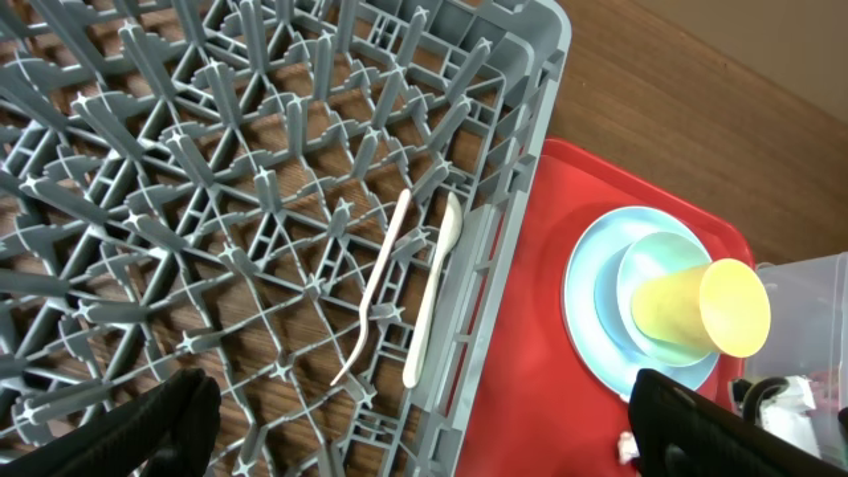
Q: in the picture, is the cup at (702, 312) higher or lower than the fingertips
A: In the picture, the cup at (702, 312) appears higher than the fingertips.
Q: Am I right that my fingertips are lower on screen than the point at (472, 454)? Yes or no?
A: No.
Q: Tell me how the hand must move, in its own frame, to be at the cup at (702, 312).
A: Move 8.5 in to the right, 4.9 in down and 8.0 in forward.
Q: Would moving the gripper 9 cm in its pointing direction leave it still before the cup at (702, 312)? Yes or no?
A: yes
